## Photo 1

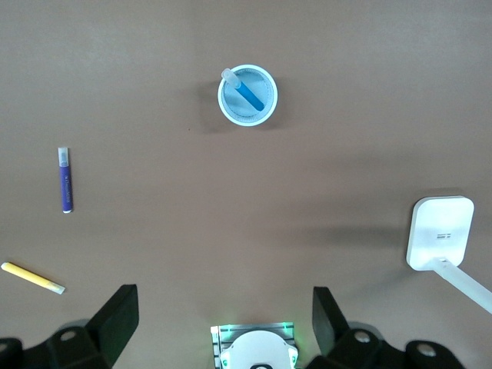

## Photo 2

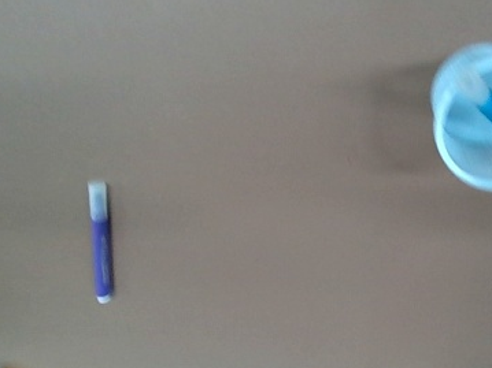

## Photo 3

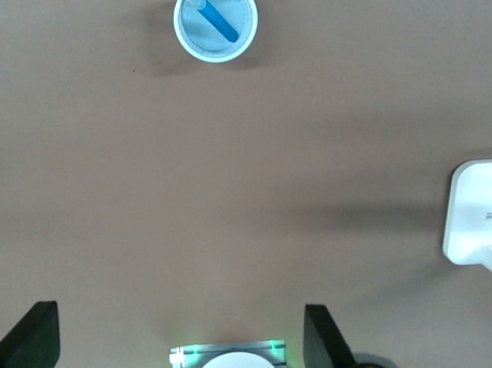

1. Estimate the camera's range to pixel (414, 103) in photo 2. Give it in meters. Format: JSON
{"answer_m": 0.439}
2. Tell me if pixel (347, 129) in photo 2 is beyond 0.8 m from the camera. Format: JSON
{"answer": false}
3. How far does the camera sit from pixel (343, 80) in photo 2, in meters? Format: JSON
{"answer_m": 0.447}
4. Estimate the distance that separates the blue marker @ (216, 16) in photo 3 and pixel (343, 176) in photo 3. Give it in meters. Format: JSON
{"answer_m": 0.297}
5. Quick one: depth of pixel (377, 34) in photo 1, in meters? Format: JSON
{"answer_m": 0.515}
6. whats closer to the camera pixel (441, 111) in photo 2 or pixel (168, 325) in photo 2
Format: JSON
{"answer": "pixel (441, 111) in photo 2"}
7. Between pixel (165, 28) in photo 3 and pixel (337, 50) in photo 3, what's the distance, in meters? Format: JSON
{"answer_m": 0.228}
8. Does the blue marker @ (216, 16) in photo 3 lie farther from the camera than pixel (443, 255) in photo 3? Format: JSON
{"answer": false}
